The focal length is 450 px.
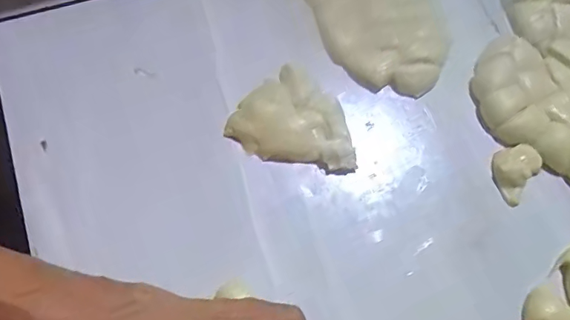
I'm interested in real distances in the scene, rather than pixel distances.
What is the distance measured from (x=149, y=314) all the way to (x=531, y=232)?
0.33m

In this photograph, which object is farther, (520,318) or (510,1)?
(510,1)

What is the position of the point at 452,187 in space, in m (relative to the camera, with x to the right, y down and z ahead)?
(0.156, 0.025, 0.417)

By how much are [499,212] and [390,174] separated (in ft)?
0.34

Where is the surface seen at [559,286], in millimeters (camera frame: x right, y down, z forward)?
(234, 108, 381)

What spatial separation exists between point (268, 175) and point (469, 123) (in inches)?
8.04

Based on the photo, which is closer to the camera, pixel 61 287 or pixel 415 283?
pixel 61 287

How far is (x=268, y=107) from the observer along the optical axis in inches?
16.40

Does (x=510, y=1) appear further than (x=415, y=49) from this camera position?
Yes

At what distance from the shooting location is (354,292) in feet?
1.28

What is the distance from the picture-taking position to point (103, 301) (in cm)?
27.7

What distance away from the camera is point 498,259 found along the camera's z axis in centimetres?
39.3

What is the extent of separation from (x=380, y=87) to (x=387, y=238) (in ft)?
0.48

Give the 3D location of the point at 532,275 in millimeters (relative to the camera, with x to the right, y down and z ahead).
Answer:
(213, 100, 386)

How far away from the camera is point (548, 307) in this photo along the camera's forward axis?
37.4 centimetres

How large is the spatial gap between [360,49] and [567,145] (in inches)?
8.49

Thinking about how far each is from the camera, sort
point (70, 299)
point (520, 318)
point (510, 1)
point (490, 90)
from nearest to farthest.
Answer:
point (70, 299)
point (520, 318)
point (490, 90)
point (510, 1)

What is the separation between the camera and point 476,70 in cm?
45.2

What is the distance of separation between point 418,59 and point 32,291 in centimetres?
37.4

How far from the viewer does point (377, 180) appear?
0.41 metres

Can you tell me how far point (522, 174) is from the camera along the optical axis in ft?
1.33

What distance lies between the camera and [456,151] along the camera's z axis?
0.43 m

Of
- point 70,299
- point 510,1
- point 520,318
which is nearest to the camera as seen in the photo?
point 70,299
